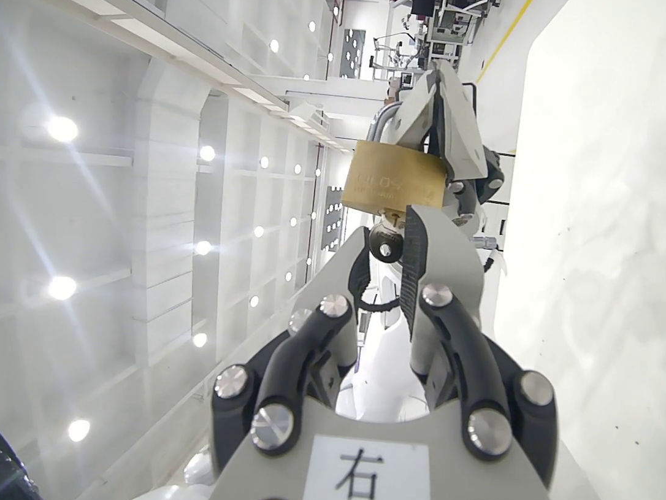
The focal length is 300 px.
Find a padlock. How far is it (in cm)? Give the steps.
Position in the image: (394, 183)
Endpoints: (389, 213), (404, 147)
Span in the image = √((404 - 389)² + (213 - 147)²) = 68 px
Physical span ≈ 4.3 cm
Depth = focal length × physical span / span in the image = 300 × 4.3 / 68 = 19.0 cm
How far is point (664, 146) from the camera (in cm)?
24.7
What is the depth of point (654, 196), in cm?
25.6
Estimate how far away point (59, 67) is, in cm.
268.1
